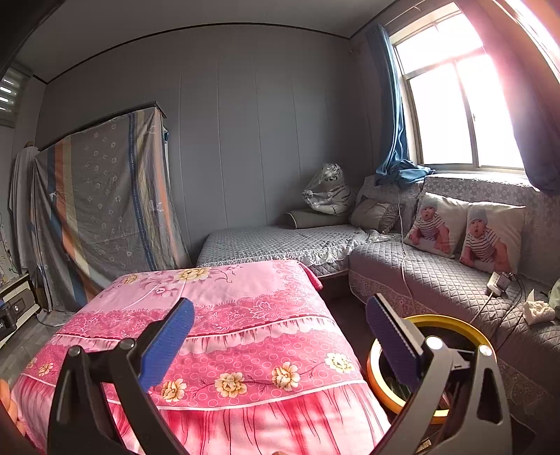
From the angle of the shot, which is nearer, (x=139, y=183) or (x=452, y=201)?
(x=452, y=201)

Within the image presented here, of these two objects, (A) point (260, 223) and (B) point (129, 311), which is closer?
(B) point (129, 311)

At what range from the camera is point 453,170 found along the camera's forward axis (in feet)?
4.515

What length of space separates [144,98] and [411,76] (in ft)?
9.310

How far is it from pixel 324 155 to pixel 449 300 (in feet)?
6.469

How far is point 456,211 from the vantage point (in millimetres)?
956

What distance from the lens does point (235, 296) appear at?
53.1 centimetres

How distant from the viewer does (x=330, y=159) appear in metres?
2.220

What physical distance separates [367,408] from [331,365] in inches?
3.78

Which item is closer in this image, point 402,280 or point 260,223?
point 402,280

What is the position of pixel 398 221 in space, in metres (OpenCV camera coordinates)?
(0.924, -0.127, 1.504)

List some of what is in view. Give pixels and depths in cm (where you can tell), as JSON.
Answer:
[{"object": "pink-covered table", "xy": [224, 315], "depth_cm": 45.6}, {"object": "grey quilted corner sofa", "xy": [438, 280], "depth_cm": 70.5}, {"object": "crumpled white tissue", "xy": [537, 310]}]

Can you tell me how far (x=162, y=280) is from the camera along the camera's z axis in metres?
0.639

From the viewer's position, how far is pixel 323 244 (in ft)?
4.554

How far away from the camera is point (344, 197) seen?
2.071 m

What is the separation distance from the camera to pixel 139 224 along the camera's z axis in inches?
54.23

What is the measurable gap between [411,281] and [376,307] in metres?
0.885

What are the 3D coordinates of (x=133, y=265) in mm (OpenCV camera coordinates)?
(-1157, 220, 1405)
